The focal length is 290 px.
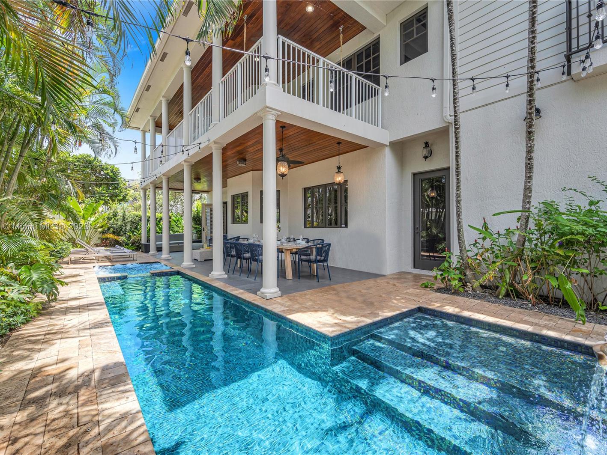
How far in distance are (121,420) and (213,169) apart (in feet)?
19.8

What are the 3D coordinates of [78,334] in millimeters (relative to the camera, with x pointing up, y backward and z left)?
(-1347, -3503, 2827)

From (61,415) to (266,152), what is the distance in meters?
4.32

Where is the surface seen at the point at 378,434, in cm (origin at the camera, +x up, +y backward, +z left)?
(-162, -228, -58)

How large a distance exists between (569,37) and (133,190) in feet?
86.9

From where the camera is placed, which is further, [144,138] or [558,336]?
[144,138]

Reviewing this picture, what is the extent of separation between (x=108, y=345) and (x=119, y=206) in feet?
55.3

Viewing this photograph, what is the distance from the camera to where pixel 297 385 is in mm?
2918

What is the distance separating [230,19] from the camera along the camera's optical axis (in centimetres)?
477

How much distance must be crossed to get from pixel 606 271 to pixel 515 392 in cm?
354

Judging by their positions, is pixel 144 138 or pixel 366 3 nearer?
pixel 366 3

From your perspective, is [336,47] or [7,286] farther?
[336,47]

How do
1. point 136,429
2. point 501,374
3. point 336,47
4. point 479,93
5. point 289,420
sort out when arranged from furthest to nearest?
point 336,47 > point 479,93 > point 501,374 > point 289,420 > point 136,429

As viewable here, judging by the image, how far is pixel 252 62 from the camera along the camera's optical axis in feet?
20.5

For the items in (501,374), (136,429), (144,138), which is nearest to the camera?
(136,429)

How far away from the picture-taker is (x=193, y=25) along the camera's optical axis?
7692 millimetres

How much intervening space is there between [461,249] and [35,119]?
7513mm

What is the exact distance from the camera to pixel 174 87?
10.7 metres

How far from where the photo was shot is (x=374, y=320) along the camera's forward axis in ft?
13.4

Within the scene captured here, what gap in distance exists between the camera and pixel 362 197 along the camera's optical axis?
324 inches

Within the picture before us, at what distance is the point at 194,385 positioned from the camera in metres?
2.85

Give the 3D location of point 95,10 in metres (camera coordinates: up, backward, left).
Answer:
(2.78, -3.58, 2.67)

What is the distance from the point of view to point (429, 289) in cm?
589
